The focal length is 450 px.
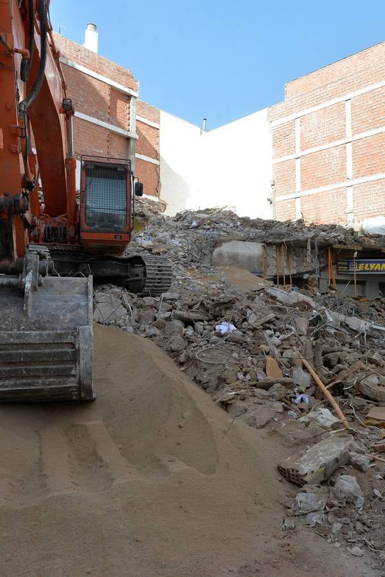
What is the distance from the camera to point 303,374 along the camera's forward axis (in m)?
4.66

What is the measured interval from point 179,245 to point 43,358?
10.00m

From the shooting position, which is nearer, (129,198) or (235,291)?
(129,198)

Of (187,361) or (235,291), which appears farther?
(235,291)

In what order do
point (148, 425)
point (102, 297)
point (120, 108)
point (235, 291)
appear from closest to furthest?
point (148, 425) → point (102, 297) → point (235, 291) → point (120, 108)

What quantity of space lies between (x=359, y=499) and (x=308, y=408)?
1521mm

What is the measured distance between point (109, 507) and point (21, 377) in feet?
3.41

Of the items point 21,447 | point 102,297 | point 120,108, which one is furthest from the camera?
point 120,108

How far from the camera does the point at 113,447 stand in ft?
9.62

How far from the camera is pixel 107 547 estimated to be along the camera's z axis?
1.98 metres

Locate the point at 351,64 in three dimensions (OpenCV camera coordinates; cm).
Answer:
(667, -938, 1873)

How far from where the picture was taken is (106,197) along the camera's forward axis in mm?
6785

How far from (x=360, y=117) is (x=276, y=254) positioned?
948 cm

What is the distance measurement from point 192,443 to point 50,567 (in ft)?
4.45

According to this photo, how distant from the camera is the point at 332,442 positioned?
3244mm

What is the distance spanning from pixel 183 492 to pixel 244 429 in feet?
3.92

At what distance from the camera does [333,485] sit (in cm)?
284

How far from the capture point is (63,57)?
55.6 feet

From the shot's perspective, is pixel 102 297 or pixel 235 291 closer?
pixel 102 297

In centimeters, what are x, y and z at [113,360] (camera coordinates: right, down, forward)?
(-79, 72, 446)

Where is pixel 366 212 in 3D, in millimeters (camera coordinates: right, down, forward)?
(7067, -3096, 18234)

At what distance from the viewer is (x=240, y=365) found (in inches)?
182

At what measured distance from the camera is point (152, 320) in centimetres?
597
